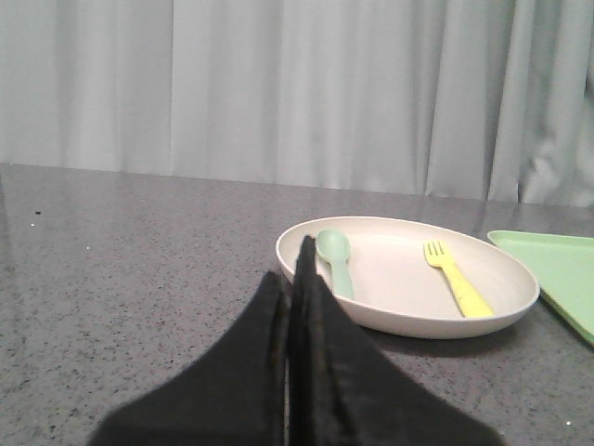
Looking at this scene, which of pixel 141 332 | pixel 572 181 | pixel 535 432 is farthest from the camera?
pixel 572 181

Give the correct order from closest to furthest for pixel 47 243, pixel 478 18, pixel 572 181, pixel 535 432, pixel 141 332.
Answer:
pixel 535 432 → pixel 141 332 → pixel 47 243 → pixel 478 18 → pixel 572 181

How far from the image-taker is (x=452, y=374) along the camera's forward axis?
299mm

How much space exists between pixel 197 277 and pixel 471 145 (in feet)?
1.798

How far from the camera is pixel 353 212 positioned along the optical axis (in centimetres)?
65.9

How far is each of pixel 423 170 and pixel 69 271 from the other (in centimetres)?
58.0

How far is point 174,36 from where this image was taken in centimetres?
72.2

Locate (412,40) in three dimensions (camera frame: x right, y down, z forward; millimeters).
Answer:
(182, -257, 727)

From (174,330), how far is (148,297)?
0.180ft

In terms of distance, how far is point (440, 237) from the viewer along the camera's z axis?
0.496 metres

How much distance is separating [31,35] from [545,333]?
2.630 feet

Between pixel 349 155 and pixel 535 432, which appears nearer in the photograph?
pixel 535 432

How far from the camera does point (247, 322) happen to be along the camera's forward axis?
8.9cm

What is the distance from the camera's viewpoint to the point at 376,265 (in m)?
0.456

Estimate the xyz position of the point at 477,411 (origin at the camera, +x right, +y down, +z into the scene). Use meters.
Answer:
(0.104, 0.121, 0.266)

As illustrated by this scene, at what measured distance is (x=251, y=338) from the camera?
0.268ft

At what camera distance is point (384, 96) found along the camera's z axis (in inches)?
29.52

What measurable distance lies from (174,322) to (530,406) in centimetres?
23.9

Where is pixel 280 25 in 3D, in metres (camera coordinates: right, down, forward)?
(-0.027, -0.278, 0.719)

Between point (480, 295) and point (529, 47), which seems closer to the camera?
point (480, 295)

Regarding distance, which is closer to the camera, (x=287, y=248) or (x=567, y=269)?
(x=287, y=248)

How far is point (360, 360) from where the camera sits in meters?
0.076

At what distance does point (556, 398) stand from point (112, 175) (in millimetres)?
691
